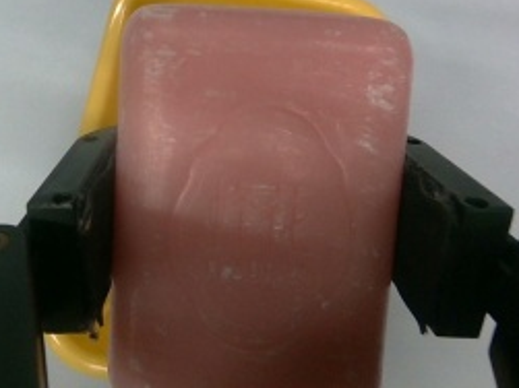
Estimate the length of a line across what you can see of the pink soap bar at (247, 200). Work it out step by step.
True size ≈ 4.4 cm
Edge pixels: (116, 193), (395, 209)
Size in the image = √((395 - 116)² + (209 - 193)²) = 279 px
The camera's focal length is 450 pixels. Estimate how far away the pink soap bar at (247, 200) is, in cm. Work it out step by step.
Distance = focal length · true size / size in the image = 450 · 4.4 / 279 = 7.1 cm
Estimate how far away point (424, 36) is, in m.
0.178
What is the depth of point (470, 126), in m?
0.174
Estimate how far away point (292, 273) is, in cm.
6.8
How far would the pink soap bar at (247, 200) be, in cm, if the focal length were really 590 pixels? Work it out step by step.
Distance = focal length · true size / size in the image = 590 · 4.4 / 279 = 9.3 cm
